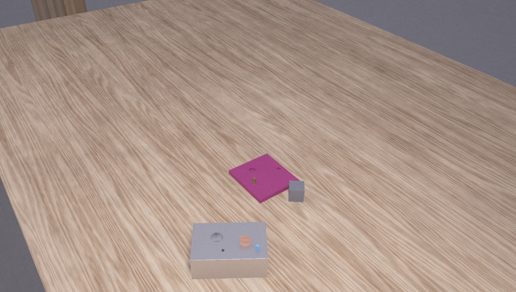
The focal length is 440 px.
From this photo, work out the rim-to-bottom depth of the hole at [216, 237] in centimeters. 1.8
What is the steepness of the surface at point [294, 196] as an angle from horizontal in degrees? 90
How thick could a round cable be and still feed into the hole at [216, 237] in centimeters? 1.8
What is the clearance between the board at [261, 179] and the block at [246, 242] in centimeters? 8.3
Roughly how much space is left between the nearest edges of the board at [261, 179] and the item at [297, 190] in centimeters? 0.4
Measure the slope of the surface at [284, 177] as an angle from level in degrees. 0
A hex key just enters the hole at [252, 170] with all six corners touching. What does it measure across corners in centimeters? 1.3
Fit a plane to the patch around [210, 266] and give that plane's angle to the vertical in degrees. 0
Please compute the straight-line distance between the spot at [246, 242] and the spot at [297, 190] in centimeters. 16.3
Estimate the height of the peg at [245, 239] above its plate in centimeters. 0.7
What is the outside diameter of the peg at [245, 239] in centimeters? 1.6
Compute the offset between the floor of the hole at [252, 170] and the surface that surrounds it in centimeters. 0.4
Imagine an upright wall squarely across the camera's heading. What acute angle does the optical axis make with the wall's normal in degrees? 37
